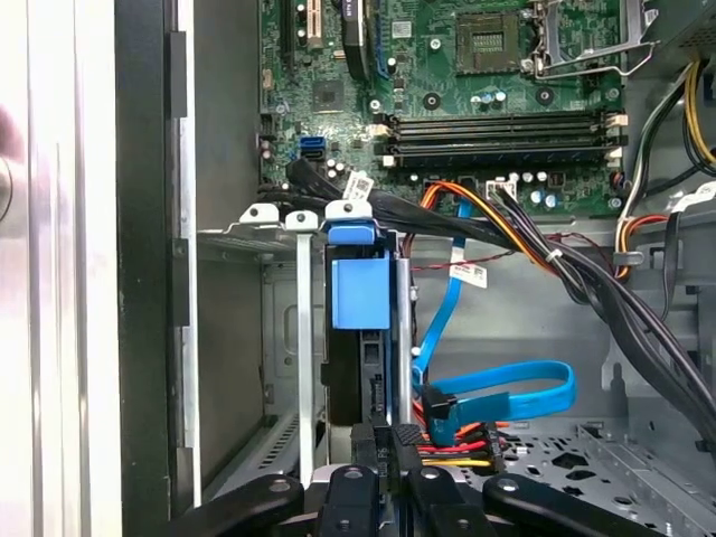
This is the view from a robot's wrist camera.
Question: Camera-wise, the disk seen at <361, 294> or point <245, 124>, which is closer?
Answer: the disk seen at <361, 294>

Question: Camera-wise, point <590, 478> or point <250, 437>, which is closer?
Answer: point <590, 478>

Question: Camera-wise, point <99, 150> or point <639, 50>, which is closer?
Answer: point <639, 50>

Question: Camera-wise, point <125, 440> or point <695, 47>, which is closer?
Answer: point <125, 440>

